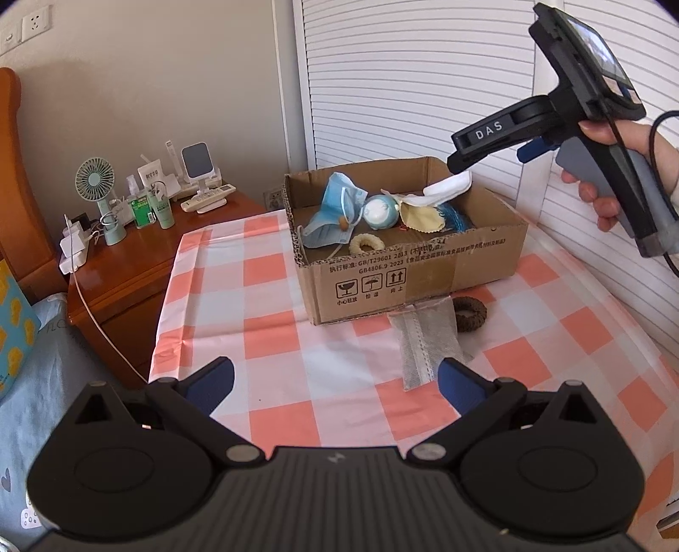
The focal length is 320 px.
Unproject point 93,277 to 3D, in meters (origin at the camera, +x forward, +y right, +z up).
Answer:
(0.508, -0.496, 0.011)

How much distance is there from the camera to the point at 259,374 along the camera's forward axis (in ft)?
0.90

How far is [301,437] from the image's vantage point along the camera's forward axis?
0.739ft

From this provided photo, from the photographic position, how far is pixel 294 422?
0.774 ft

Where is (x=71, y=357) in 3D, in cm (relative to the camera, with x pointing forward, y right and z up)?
(41.1, -47.7, -13.4)

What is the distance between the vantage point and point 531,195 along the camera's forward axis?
452 mm

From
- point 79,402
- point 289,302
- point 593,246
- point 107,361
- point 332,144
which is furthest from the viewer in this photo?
point 332,144

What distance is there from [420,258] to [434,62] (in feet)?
1.61

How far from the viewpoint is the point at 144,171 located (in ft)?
1.75

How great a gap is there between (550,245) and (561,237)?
93 millimetres

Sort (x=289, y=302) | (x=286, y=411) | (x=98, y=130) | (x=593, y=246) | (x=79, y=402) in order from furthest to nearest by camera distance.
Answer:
1. (x=98, y=130)
2. (x=593, y=246)
3. (x=289, y=302)
4. (x=286, y=411)
5. (x=79, y=402)

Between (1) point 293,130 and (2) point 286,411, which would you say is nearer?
(2) point 286,411

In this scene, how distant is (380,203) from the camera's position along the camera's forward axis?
37.9 centimetres

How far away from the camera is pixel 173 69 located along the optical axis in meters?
0.64

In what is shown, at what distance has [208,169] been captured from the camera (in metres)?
0.65

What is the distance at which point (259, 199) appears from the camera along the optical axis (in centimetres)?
104.8

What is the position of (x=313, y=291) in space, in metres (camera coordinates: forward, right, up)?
(0.279, -0.020, -0.008)

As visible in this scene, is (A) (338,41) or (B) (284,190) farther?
(A) (338,41)

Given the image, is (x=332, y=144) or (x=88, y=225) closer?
(x=88, y=225)

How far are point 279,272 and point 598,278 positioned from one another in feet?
1.69

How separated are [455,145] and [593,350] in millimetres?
254

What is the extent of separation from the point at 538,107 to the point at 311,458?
22.9cm

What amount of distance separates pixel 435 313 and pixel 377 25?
0.67 m
